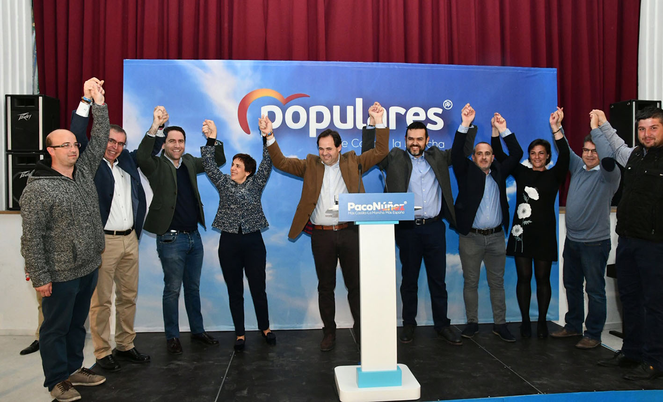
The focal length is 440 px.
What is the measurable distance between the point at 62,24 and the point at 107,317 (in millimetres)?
3554

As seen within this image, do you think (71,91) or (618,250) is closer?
(618,250)

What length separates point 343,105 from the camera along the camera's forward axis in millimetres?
4098

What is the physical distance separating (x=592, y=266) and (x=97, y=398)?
3.75 meters

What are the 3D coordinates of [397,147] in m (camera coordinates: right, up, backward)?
(0.61, 0.50, -4.07)

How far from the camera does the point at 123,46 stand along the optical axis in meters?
4.96

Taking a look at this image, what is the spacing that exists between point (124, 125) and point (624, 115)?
4.94 metres

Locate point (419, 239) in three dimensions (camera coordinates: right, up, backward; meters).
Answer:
(0.75, -0.33, -3.74)

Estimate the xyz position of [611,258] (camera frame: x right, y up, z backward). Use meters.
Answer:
(2.76, -0.56, -4.36)

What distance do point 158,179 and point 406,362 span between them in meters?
2.39

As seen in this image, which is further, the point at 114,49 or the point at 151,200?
the point at 114,49

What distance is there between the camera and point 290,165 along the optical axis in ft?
12.2

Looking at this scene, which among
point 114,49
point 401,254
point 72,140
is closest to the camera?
point 72,140

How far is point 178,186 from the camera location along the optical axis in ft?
11.8

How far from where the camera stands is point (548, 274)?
385 centimetres

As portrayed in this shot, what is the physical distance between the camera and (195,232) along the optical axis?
3.69 meters

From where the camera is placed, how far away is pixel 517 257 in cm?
389

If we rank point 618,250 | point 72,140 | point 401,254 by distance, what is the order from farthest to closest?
point 401,254 > point 618,250 > point 72,140

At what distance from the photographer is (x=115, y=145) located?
3232mm

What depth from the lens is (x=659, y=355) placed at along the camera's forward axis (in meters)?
2.94

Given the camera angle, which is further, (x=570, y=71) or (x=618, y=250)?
(x=570, y=71)

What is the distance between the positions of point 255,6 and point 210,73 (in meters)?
1.40

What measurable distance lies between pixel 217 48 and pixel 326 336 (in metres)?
3.39
